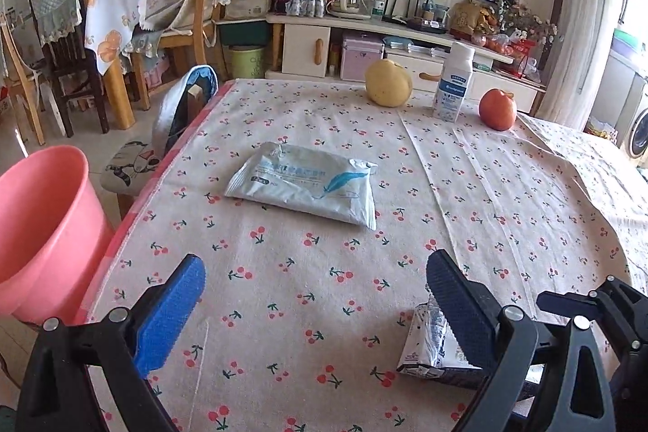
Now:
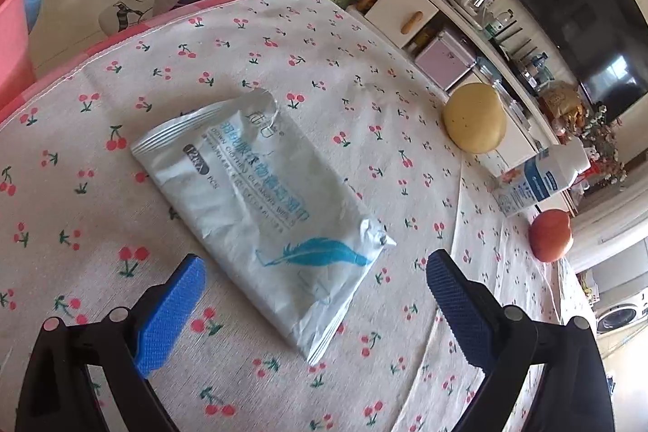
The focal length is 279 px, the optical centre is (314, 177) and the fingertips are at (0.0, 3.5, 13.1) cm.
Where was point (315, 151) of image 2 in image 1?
[309, 149]
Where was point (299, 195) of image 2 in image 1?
[315, 168]
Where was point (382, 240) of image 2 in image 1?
[367, 165]
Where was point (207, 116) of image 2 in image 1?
[249, 165]
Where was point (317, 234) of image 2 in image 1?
[333, 176]
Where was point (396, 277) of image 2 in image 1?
[392, 181]
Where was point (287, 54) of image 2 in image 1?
[262, 122]
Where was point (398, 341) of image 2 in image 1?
[417, 207]
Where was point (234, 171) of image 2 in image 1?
[280, 176]
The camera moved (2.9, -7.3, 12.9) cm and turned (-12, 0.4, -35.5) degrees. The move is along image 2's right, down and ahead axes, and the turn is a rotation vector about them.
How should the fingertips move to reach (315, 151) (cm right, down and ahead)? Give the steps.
In image 1: (309, 149)
Lens distortion: small
With the camera's turn undone = (309, 149) rotated by (12, -0.4, 35.5) degrees = (343, 93)
Shift in y = 93 - 151 = -58 px
Pixels from centre = 93 - 177 = -84 px
Depth = (focal length * move down - pixels from centre * move ahead) / shift = (279 * (-7.3) - (-84) * 12.9) / (-58) = (-2036.7 - (-1083.6)) / (-58) = -953.1 / (-58) = 16.4 cm
Right of the camera = (x - centre x) * depth / focal length = (315 - 314) * 16.4 / 279 = 0.1 cm
Down from the camera = (y - centre y) * depth / focal length = (151 - 177) * 16.4 / 279 = -1.5 cm
From the fingertips = (right, down, depth) - fingertips = (0.1, -1.5, 16.4) - (0.0, 3.5, 13.1) = (0.1, -5.0, 3.3) cm
If I closed now, would that point be between the fingertips? no
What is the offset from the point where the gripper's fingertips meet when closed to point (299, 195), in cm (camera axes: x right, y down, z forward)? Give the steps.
In image 1: (315, 168)
Lens distortion: small
With the camera's turn undone = (315, 168) rotated by (12, -0.4, 35.5) degrees = (336, 114)
Shift in y = 114 - 195 = -81 px
Pixels from centre = 114 - 177 = -63 px
Depth = (focal length * move down - pixels from centre * move ahead) / shift = (279 * (-7.3) - (-63) * 12.9) / (-81) = (-2036.7 - (-812.7)) / (-81) = -1224 / (-81) = 15.1 cm
Right of the camera = (x - centre x) * depth / focal length = (299 - 314) * 15.1 / 279 = -0.8 cm
Down from the camera = (y - centre y) * depth / focal length = (195 - 177) * 15.1 / 279 = 1.0 cm
From the fingertips = (right, down, depth) - fingertips = (-0.8, 1.0, 15.1) - (0.0, 3.5, 13.1) = (-0.8, -2.5, 2.0) cm
If I closed now, would that point be between the fingertips? no
